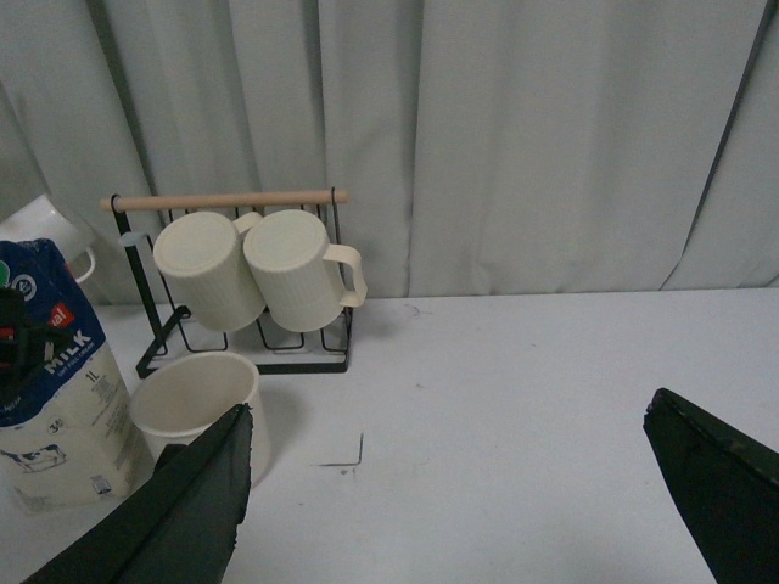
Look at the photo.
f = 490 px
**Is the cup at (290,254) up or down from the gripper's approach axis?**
Down.

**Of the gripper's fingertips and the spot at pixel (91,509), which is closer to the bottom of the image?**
The spot at pixel (91,509).

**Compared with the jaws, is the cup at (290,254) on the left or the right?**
Left.

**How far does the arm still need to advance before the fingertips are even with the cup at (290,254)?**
0.300 m.

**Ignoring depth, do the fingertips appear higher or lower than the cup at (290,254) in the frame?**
Lower.

